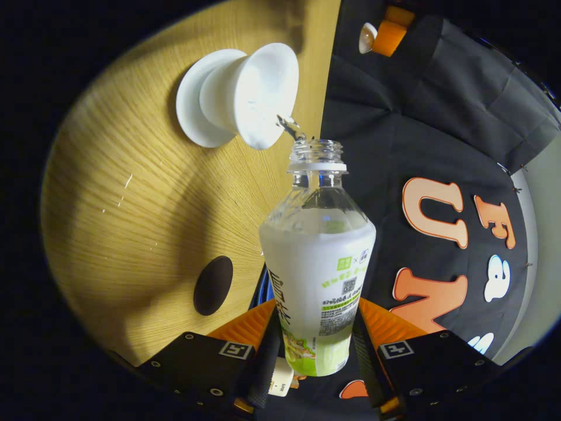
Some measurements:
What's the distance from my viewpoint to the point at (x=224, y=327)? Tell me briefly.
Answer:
Roughly 9.2 centimeters from the viewpoint.
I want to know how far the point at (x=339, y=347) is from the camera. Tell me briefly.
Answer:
9.6 centimeters from the camera.
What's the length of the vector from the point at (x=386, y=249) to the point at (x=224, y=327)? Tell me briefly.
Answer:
About 53.9 centimeters, straight-line.
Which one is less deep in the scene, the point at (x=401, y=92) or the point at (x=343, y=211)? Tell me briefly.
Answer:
Closer: the point at (x=343, y=211)
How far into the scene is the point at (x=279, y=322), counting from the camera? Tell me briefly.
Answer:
Roughly 10.9 centimeters from the viewpoint.
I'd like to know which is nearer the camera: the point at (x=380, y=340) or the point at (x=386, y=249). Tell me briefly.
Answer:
Going with the point at (x=380, y=340).
